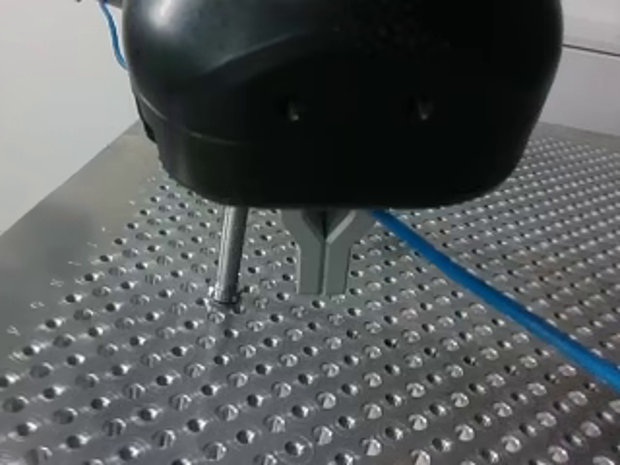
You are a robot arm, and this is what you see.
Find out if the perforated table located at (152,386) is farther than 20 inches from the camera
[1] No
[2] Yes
[1] No
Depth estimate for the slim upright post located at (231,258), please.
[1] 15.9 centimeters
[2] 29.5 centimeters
[2] 29.5 centimeters
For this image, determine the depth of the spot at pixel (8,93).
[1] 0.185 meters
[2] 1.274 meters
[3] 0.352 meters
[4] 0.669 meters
[2] 1.274 meters
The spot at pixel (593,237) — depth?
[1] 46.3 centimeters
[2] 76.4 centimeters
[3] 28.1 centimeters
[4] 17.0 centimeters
[1] 46.3 centimeters
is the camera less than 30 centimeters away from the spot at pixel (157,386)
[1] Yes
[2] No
[1] Yes
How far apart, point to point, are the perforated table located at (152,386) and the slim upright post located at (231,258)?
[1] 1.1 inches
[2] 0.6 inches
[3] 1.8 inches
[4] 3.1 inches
[4] 3.1 inches
